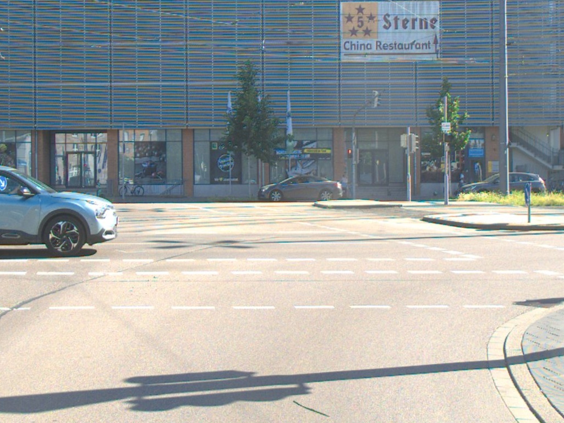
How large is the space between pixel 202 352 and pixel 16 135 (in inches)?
2282

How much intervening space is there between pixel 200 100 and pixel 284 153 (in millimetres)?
9804

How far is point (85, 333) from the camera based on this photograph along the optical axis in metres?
8.35

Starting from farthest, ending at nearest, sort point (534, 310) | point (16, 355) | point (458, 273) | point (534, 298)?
point (458, 273), point (534, 298), point (534, 310), point (16, 355)

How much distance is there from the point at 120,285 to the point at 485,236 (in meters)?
11.0

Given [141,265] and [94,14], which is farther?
[94,14]

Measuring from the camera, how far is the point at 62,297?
10655mm

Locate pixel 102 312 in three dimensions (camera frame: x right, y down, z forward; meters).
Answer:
(-1.96, 1.05, 9.68)

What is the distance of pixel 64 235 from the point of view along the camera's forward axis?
592 inches

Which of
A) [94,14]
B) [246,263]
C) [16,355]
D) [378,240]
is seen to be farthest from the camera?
[94,14]

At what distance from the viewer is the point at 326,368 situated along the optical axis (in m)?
7.13

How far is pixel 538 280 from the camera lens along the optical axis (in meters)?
12.9

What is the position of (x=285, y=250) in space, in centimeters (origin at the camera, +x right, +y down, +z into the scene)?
(7, 69, 1656)

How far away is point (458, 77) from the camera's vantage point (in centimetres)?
6304

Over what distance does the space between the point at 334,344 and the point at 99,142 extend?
58496mm

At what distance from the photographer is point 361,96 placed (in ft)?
205

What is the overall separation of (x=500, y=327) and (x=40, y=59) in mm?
57015

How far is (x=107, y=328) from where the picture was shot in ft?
28.3

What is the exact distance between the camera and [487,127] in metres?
63.5

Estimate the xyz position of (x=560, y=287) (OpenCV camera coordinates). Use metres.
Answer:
(3.77, 0.98, 12.34)

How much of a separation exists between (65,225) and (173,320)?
662cm

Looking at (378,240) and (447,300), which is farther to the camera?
(378,240)
